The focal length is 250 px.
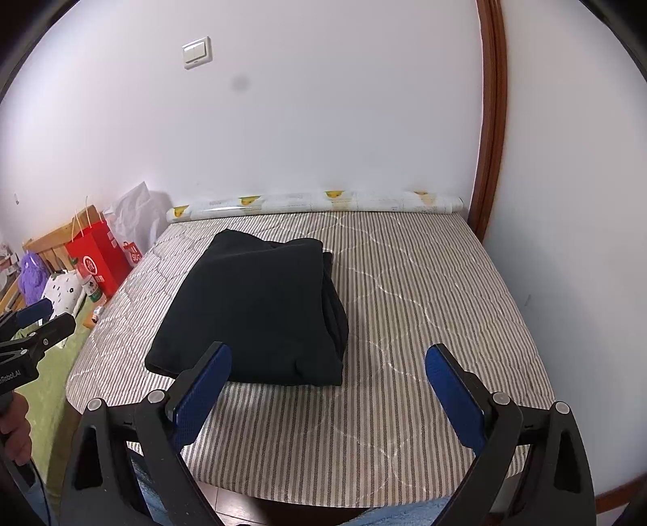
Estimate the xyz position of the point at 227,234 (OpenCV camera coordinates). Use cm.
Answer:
(-22.5, -8.4, 51.7)

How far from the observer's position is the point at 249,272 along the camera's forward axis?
36.4 centimetres

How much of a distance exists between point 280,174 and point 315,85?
26.6 centimetres

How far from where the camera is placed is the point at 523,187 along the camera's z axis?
17.72 inches

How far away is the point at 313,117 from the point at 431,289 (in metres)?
0.49

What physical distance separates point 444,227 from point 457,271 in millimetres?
165

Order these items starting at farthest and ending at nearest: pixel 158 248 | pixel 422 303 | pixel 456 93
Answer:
pixel 158 248, pixel 456 93, pixel 422 303

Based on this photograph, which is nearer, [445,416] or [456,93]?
[445,416]

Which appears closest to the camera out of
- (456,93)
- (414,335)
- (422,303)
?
(414,335)

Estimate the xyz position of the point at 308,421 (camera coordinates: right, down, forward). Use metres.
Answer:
(-0.025, 0.180, 0.265)

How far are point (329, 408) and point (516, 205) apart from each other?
0.62 m

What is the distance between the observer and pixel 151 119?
20.29 inches

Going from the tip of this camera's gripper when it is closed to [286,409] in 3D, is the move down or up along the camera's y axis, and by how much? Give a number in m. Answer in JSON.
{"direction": "down", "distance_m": 0.134}

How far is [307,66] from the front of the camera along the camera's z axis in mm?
462

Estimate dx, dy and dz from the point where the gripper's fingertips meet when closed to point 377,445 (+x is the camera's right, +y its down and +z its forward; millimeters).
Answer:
(55, 163, 107)

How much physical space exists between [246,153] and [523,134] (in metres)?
0.73

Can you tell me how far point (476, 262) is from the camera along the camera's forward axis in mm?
472

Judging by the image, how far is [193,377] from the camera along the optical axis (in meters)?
0.08

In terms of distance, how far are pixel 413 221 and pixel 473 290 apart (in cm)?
25.0

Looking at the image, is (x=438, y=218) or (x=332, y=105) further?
(x=438, y=218)

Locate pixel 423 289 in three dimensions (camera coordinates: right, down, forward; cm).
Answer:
(16.8, 3.1, 42.2)

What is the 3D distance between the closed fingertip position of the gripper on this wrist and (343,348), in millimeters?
222

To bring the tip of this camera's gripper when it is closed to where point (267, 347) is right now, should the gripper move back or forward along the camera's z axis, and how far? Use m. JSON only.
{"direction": "forward", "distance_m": 0.144}

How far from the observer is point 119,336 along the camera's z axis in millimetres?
354

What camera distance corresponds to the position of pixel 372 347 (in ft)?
1.13

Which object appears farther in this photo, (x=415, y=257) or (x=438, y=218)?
(x=438, y=218)

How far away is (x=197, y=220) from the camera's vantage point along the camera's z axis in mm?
674
